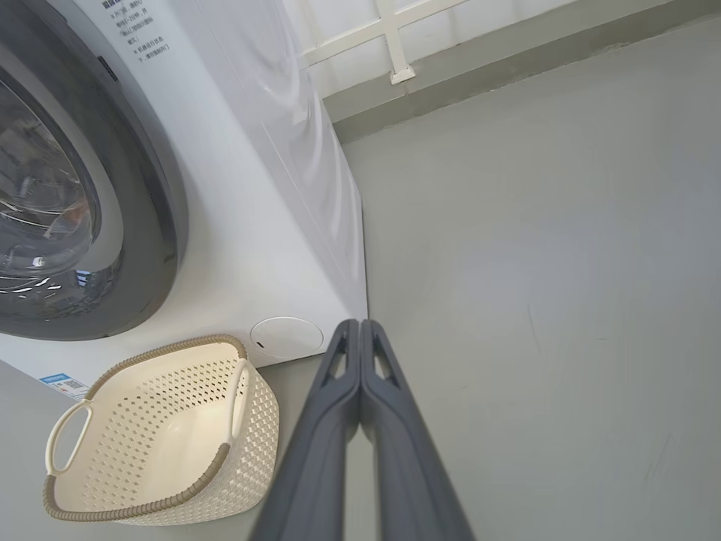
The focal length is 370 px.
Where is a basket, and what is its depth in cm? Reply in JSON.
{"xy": [169, 464], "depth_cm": 56.2}
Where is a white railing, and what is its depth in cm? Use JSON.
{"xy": [396, 19], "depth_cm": 93.4}
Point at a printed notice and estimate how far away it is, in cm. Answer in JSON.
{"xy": [62, 382], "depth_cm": 62.2}
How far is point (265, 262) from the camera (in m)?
0.422
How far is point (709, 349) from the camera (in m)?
0.365
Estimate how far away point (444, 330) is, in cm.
51.2
